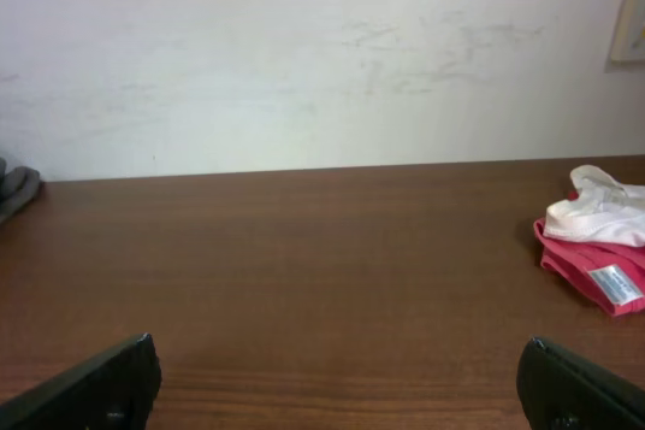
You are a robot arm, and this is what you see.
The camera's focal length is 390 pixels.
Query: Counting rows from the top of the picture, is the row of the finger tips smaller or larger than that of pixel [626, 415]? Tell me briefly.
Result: The row number is smaller for the finger tips.
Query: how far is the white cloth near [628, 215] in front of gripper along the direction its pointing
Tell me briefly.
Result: 26.5 centimetres forward.
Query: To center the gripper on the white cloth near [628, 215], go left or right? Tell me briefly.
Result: Right, no doubt.
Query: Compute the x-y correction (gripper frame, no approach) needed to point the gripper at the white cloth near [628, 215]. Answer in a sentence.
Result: You'd move 27.5 centimetres right and 8.5 centimetres down.
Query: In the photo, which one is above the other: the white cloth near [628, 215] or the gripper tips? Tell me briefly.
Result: The white cloth near [628, 215] appears above the gripper tips in the photo.
